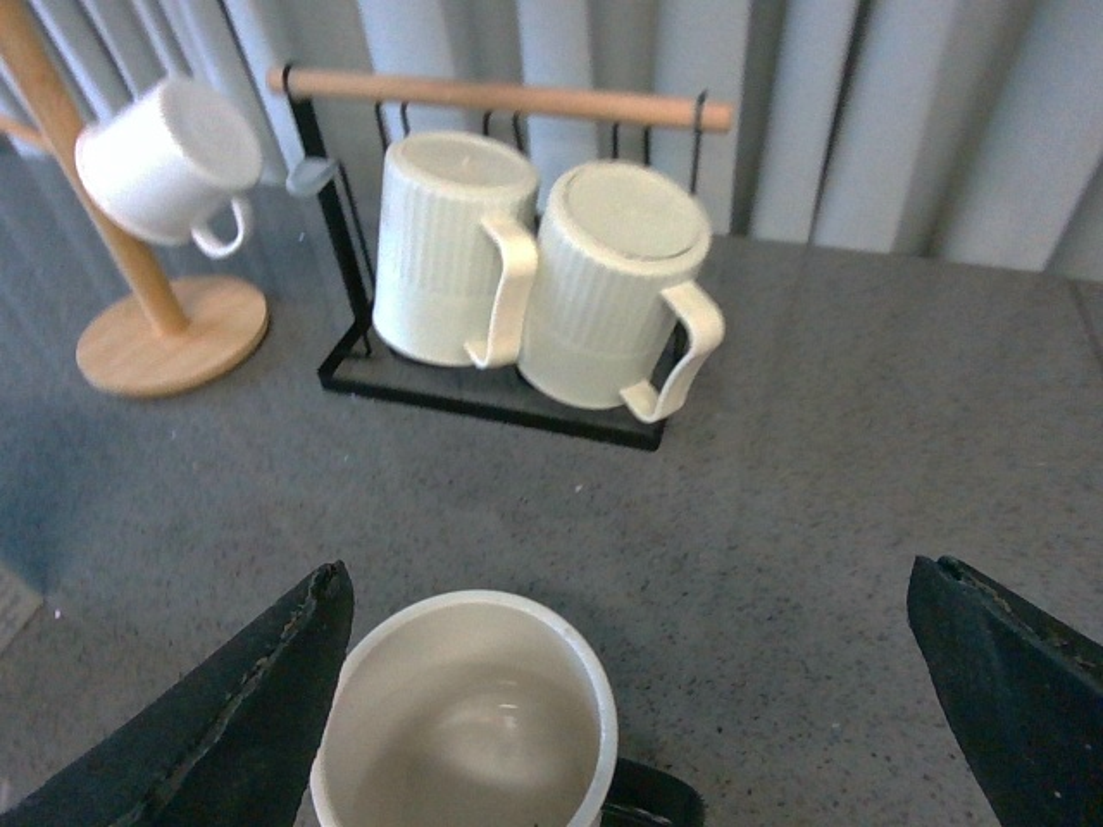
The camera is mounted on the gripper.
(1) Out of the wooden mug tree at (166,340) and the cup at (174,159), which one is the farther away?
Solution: wooden mug tree
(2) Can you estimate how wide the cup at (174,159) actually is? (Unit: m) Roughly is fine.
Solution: 0.10
